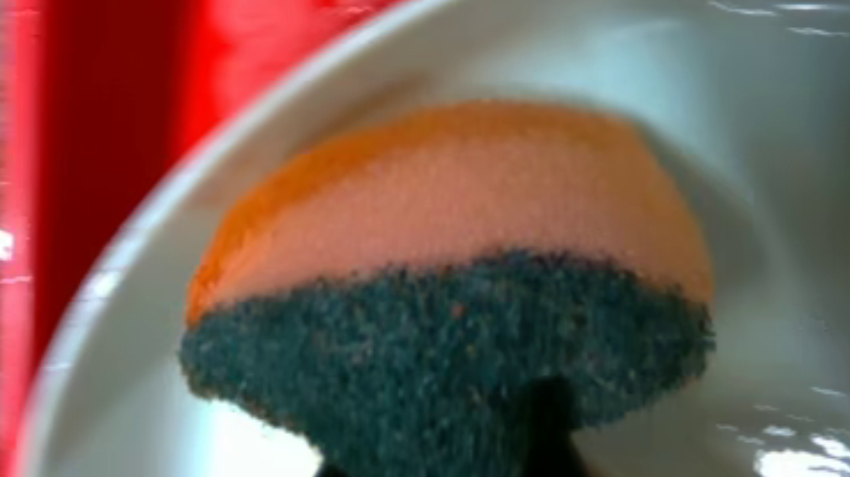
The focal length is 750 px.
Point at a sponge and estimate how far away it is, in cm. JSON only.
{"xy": [450, 231], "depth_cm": 7.6}
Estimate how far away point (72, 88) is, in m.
0.087
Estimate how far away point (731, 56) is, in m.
0.088
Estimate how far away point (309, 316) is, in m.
0.072
